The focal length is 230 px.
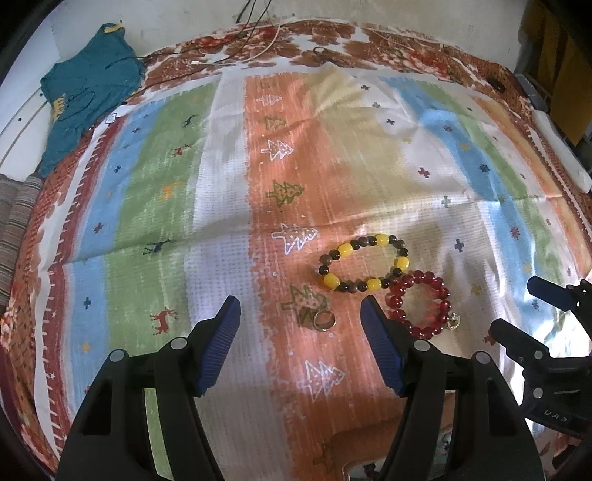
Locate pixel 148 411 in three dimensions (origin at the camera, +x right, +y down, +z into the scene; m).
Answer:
(-0.144, 0.160, 0.134)

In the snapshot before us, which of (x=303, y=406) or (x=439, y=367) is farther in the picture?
(x=303, y=406)

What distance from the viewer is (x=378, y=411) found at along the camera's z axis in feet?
0.50

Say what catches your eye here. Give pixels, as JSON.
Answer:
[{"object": "metal-rimmed jewelry box", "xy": [361, 473]}, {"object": "small metal ring", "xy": [325, 321]}]

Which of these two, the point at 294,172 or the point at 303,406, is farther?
the point at 294,172

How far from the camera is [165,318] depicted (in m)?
0.18

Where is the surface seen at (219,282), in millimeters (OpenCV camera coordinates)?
(-73, 35, 195)

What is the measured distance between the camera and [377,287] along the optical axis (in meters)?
0.20

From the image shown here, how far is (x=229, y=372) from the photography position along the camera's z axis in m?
0.16

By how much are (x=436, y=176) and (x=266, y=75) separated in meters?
0.39

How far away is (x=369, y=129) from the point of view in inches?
11.81

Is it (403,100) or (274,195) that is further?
(403,100)

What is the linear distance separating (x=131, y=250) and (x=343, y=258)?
9.09 inches

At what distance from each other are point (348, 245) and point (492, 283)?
19.1cm

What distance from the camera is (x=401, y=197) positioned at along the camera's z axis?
0.784ft

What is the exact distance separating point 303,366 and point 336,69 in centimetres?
53.3

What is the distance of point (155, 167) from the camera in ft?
0.87

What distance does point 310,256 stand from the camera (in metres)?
0.21
